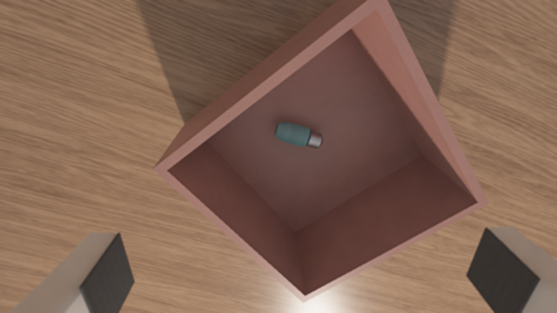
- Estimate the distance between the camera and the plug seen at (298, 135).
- Roughly 24.0 cm.
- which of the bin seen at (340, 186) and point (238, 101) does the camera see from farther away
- The bin seen at (340, 186).
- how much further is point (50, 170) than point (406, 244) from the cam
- Roughly 4.7 cm.
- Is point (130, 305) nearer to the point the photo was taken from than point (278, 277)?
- No.
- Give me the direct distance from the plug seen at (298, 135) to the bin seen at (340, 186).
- Roughly 8.0 cm.
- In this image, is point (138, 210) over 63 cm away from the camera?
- No.
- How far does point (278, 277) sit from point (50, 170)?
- Roughly 23.0 cm.
